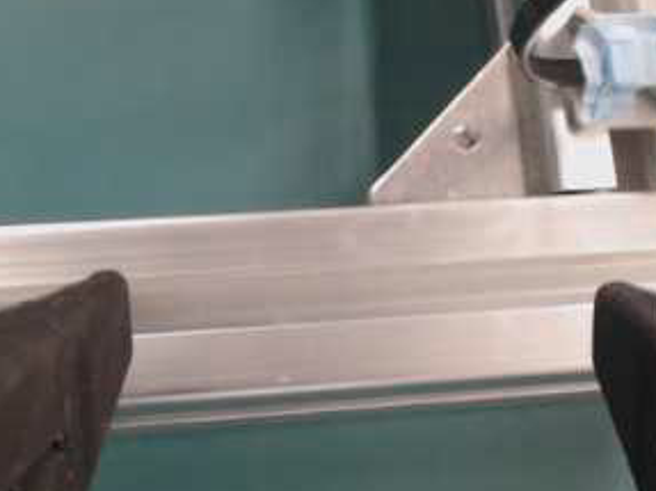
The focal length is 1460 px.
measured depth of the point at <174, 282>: 0.226 m
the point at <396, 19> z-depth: 0.274 m
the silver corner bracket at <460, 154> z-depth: 0.241 m
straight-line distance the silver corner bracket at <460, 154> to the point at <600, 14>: 0.032 m
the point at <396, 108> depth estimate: 0.269 m
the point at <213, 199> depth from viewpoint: 0.259 m
